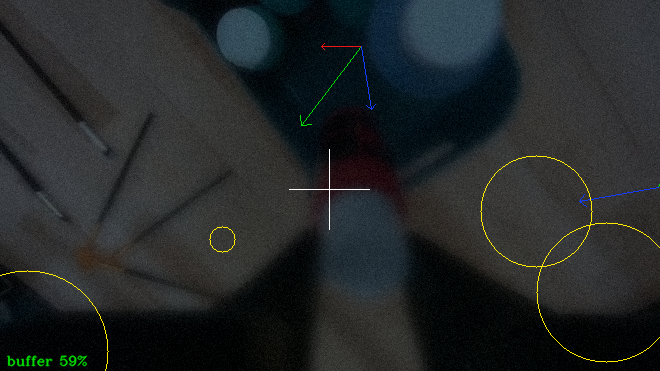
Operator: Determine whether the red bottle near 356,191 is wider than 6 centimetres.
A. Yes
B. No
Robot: B
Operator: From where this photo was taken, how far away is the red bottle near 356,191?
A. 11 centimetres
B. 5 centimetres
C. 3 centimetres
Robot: A
